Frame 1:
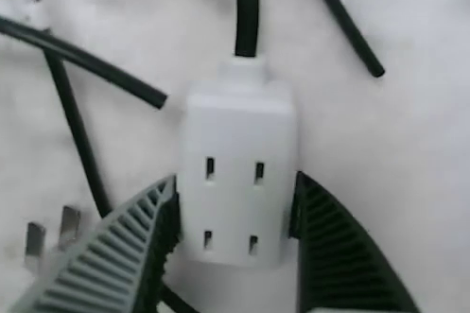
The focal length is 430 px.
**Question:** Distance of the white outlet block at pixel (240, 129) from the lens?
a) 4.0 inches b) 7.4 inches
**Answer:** a) 4.0 inches

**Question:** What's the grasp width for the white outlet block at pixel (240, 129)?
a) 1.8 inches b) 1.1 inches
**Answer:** b) 1.1 inches

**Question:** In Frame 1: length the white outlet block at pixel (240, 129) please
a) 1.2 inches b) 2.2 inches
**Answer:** b) 2.2 inches

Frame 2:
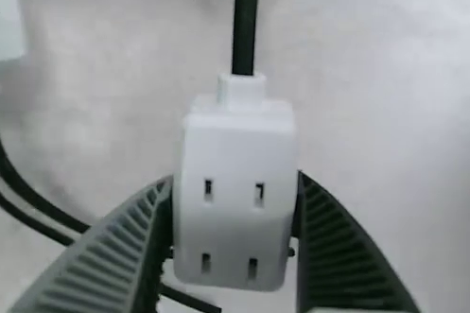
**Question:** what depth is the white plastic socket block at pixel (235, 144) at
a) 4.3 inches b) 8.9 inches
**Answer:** a) 4.3 inches

